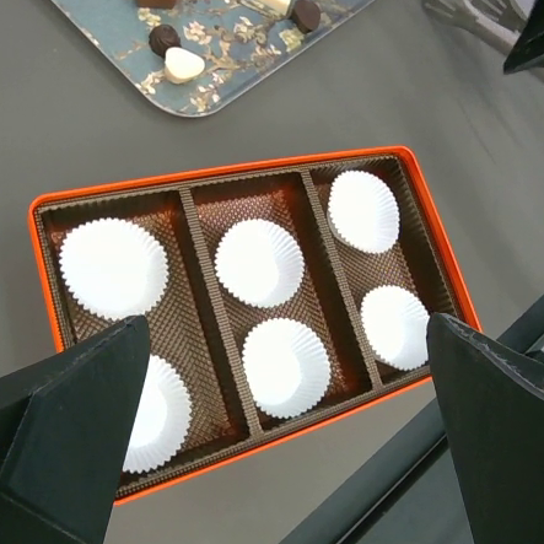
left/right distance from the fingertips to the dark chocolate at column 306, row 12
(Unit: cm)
1.8 centimetres right.
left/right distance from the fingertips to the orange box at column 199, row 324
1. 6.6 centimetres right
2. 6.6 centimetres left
2.
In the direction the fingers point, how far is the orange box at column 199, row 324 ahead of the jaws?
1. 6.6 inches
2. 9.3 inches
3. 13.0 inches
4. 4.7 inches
4.
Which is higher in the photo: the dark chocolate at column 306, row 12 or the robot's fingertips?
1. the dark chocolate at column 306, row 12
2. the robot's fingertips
1.
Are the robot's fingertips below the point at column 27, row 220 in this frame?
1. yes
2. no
1.
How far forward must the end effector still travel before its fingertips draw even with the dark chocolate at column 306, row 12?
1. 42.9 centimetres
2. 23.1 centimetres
1.
